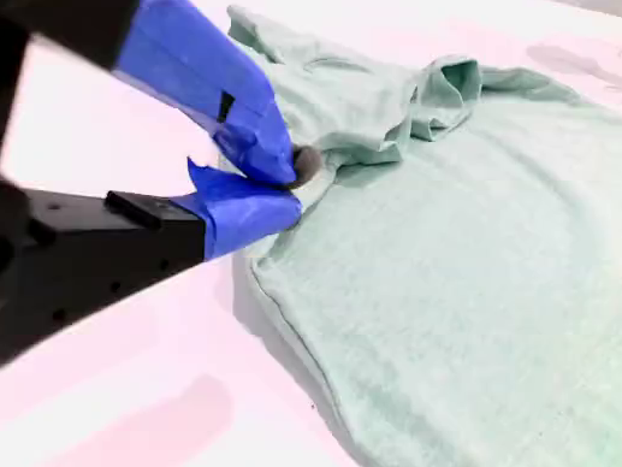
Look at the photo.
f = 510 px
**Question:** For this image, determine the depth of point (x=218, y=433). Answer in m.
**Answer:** 0.143

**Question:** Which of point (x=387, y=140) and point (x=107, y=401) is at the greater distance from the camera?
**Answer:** point (x=387, y=140)

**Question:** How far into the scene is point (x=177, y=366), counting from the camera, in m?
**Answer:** 0.160

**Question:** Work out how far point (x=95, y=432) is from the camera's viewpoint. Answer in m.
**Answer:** 0.144

